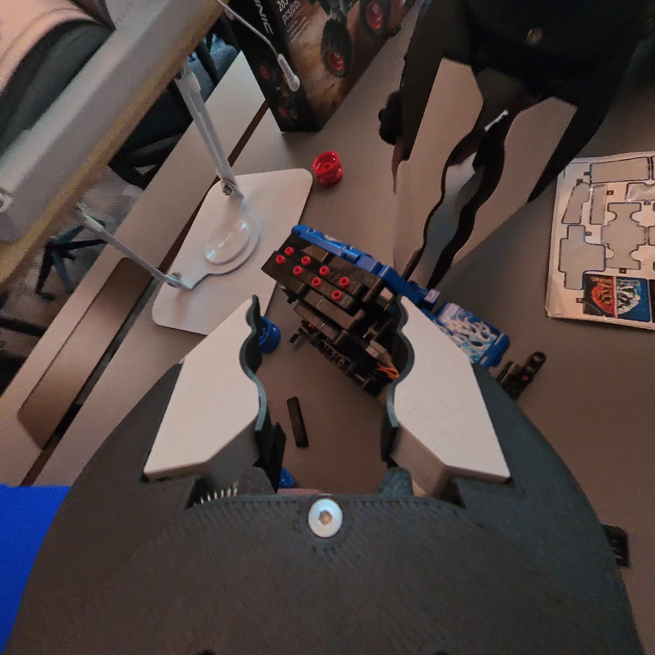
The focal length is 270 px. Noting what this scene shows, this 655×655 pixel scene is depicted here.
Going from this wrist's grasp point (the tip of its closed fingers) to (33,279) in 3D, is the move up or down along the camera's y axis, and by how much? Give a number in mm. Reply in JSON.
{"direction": "up", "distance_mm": 365}

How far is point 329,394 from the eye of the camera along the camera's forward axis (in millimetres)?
226

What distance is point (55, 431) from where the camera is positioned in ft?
1.085

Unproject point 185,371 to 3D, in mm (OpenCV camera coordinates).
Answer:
(-45, 14, 86)

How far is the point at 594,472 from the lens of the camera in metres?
0.155

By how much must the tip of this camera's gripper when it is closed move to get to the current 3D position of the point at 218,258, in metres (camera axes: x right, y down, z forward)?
(-0.127, -0.065, 0.167)

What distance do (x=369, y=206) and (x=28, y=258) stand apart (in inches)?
10.46

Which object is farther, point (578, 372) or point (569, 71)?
point (578, 372)

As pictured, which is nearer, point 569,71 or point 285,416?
point 569,71

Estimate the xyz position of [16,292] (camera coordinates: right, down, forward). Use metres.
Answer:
(-2.464, -0.280, 2.178)

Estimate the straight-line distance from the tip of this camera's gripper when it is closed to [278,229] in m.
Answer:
0.197

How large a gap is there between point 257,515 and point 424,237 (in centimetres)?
14.3

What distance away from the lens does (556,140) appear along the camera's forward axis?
129 mm

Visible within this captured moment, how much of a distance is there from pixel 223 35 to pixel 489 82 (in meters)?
2.471

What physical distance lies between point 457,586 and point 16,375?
23.41 inches

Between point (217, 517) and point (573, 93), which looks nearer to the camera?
point (217, 517)

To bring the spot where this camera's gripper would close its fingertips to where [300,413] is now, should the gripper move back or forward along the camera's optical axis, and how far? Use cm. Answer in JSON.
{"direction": "forward", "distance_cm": 7.2}

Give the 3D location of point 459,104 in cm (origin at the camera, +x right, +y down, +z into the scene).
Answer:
(6.0, -10.2, 12.6)

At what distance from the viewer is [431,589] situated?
4.1cm

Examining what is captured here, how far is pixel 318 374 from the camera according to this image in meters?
0.236

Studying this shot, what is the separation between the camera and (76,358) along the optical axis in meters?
0.365

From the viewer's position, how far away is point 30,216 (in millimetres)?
156

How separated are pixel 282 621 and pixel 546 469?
5.9 centimetres

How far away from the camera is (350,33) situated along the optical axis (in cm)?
32.7

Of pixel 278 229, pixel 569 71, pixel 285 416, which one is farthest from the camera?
pixel 278 229

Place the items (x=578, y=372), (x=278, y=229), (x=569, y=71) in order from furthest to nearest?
(x=278, y=229) → (x=578, y=372) → (x=569, y=71)

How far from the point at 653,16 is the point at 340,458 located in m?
0.363
